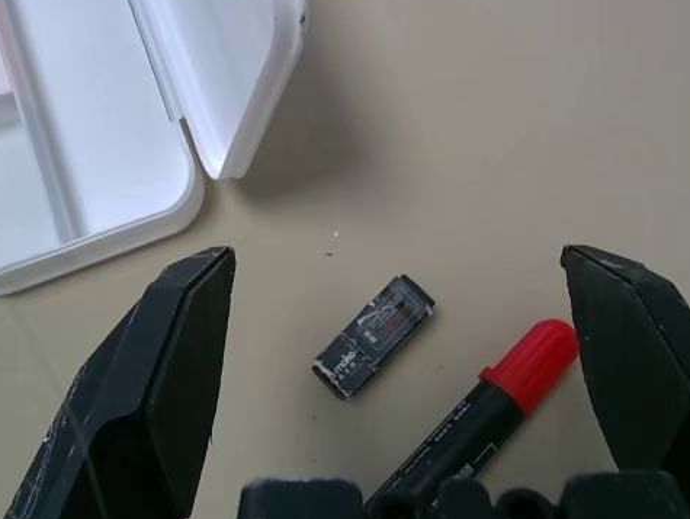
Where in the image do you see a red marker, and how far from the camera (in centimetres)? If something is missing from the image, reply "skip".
(480, 412), 18.1 centimeters
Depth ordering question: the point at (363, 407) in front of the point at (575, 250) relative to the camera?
No.
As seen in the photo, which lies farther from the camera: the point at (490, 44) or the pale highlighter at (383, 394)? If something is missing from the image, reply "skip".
skip
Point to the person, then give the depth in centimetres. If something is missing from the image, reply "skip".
skip
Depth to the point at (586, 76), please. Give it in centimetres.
22.3 centimeters.
